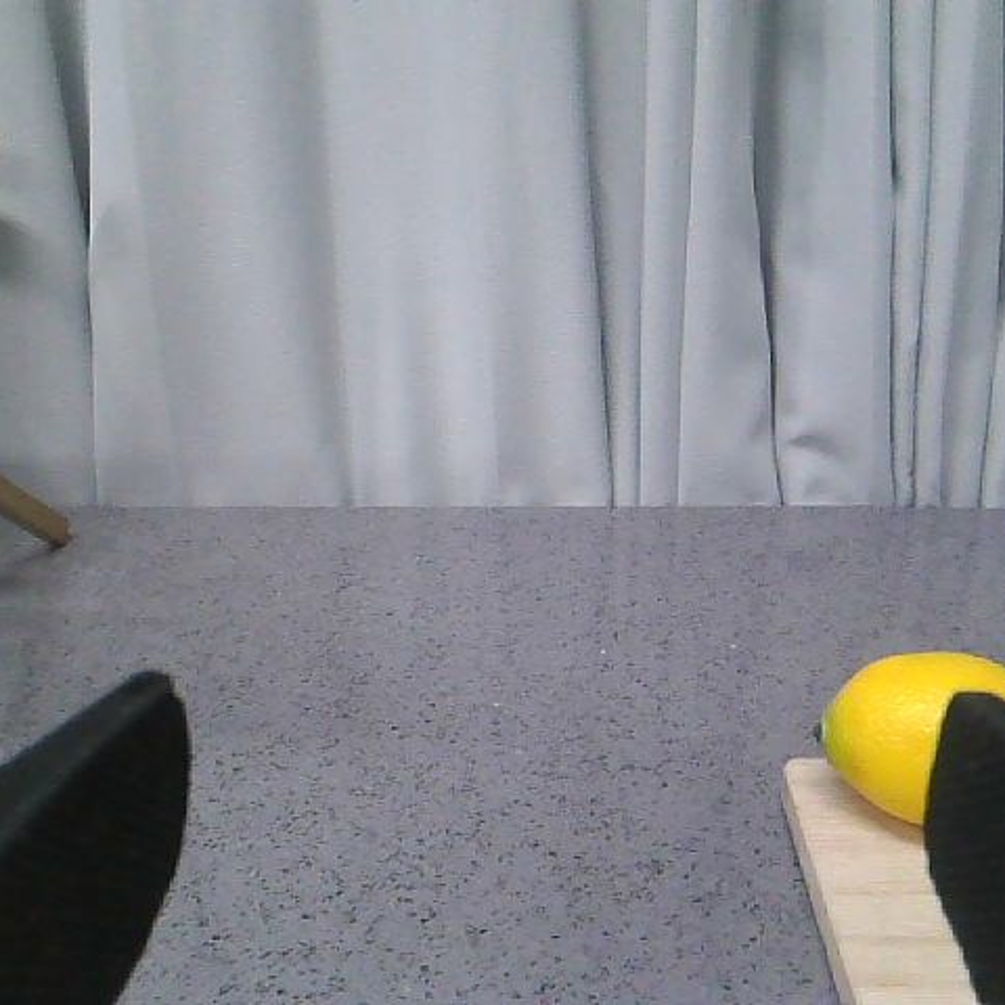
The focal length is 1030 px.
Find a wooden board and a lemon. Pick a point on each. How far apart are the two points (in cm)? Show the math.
Wooden board: pixel (863, 859), depth ~ 39.2 cm
Lemon: pixel (882, 723), depth ~ 39.1 cm
Difference in the image plane ~ 5.2 cm
Depth difference = 39.2 - 39.1 = 0.1 cm
Straight-line distance = sqrt(difference in the image plane**2 + depth difference**2) = sqrt(5.2**2 + 0.1**2) = 5.2 cm
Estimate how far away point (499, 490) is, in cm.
75.6
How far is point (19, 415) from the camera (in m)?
0.732
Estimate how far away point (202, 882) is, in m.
0.408
